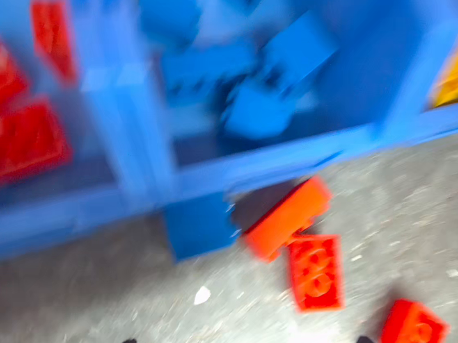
Distance of the blue studded plastic brick at (258,115) from the lens in cm? Format: JSON

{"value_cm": 18.7}

How far should the jaws open to grab the blue studded plastic brick at (258,115) in cm? Format: JSON

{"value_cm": 4.4}

